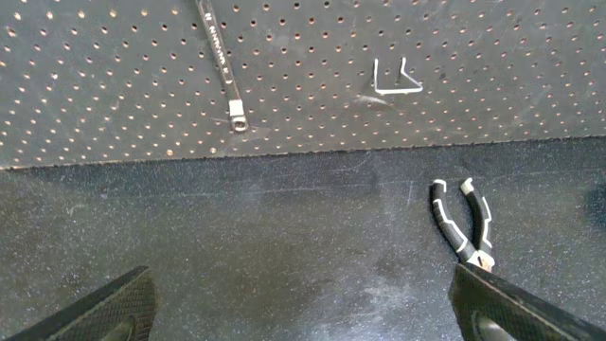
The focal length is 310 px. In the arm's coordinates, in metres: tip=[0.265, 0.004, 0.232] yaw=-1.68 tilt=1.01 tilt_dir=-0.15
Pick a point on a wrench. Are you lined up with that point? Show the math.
Wrench: pixel (219, 59)
Where the gripper would land if lowered straight down: (291, 331)
Offset right in the picture ≈ -0.082 m
Offset up in the picture ≈ 0.218 m
Picture right, in the arm's axes = (cos(yaw), sin(yaw)) = (cos(-1.68), sin(-1.68)) = (-0.109, -0.994)
Picture up, in the arm's axes = (-sin(yaw), cos(yaw)) = (0.994, -0.109)
Move = offset right × picture right + offset up × picture up = -0.082 × (-0.109, -0.994) + 0.218 × (0.994, -0.109) = (0.226, 0.058) m
Goal = tip + move = (0.265, 0.004) + (0.226, 0.058) = (0.491, 0.062) m
Length of the move = √(0.226² + 0.058²) = 0.233 m
Lined up (within 0.02 m)? 0.233 ≥ 0.02, so no
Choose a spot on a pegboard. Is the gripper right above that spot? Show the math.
Pegboard: pixel (115, 86)
Where the gripper would land if lowered straight down: (291, 331)
Offset right in the picture ≈ -0.189 m
Offset up in the picture ≈ 0.202 m
Picture right, in the arm's axes = (cos(yaw), sin(yaw)) = (cos(-1.68), sin(-1.68)) = (-0.109, -0.994)
Picture up, in the arm's axes = (-sin(yaw), cos(yaw)) = (0.994, -0.109)
Move = offset right × picture right + offset up × picture up = -0.189 × (-0.109, -0.994) + 0.202 × (0.994, -0.109) = (0.221, 0.166) m
Goal = tip + move = (0.265, 0.004) + (0.221, 0.166) = (0.486, 0.170) m
Length of the move = √(0.221² + 0.166²) = 0.276 m
Lined up (within 0.02 m)? 0.276 ≥ 0.02, so no
